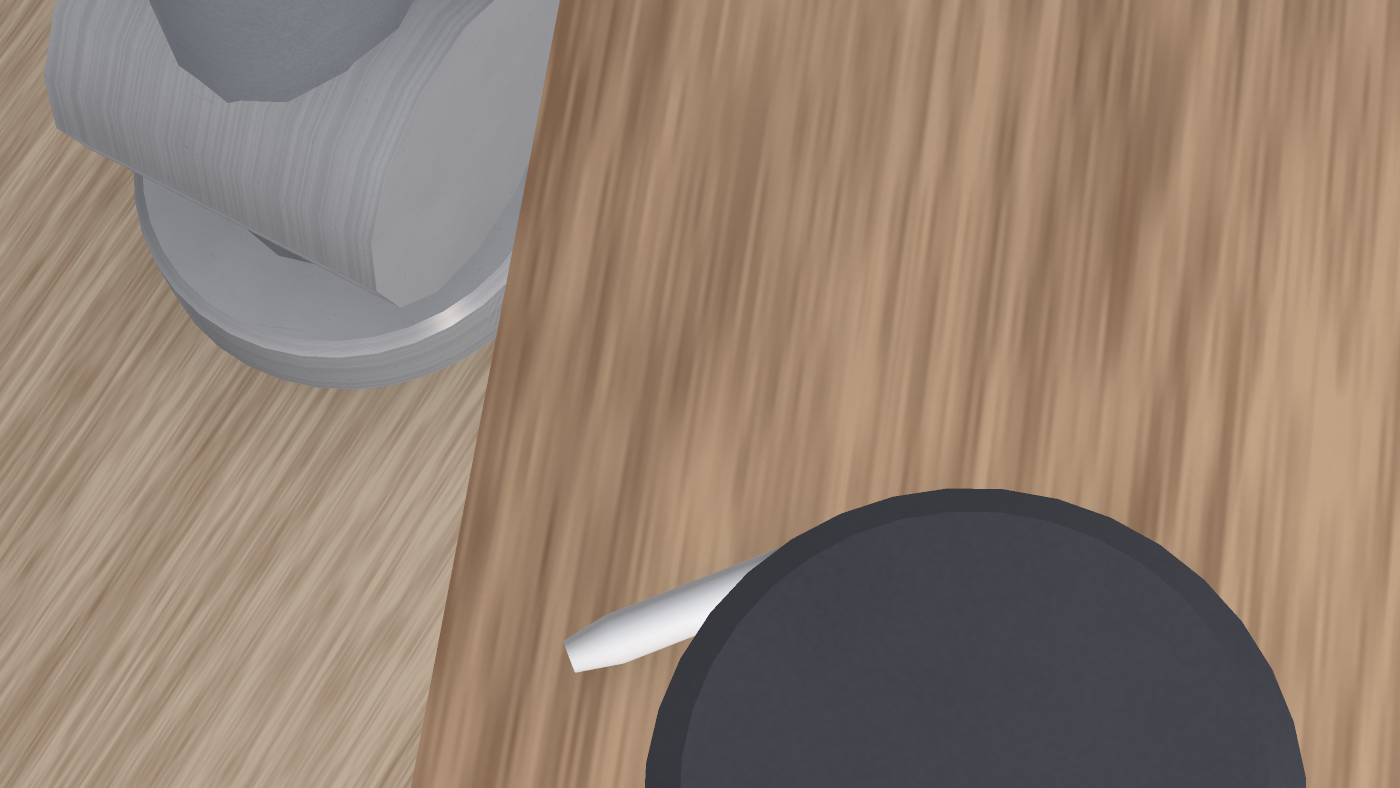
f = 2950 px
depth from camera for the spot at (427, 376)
969 millimeters
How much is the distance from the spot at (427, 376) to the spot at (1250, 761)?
696 millimeters
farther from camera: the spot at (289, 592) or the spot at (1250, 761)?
the spot at (289, 592)
